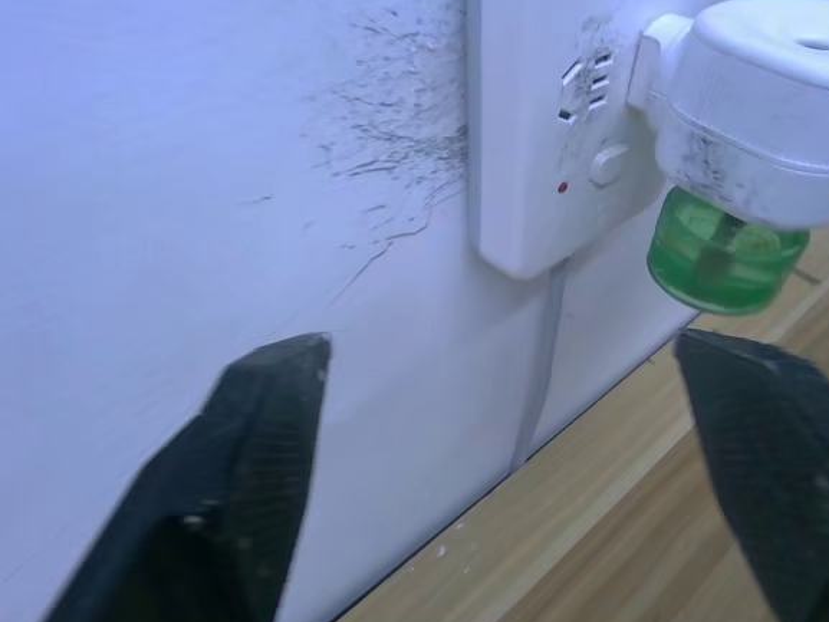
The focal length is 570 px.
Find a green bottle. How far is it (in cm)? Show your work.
Location: (720, 265)
Edges: (654, 236), (784, 281)
Size in the image = √((784 - 654)² + (281 - 236)²) = 138 px
Physical size ≈ 4.4 cm
Distance from the camera = focal length × physical size / size in the image = 570 × 4.4 / 138 = 18.2 cm
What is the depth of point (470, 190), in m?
0.18
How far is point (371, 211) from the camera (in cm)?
16.7
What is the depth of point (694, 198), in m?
0.16
